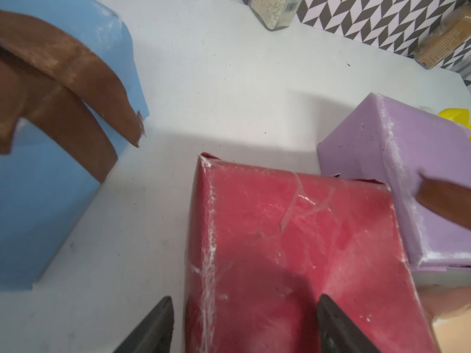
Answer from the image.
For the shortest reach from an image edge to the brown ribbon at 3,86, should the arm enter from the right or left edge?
Left
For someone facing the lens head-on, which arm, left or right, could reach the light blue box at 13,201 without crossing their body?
Right
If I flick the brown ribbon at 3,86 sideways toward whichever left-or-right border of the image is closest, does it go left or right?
Left
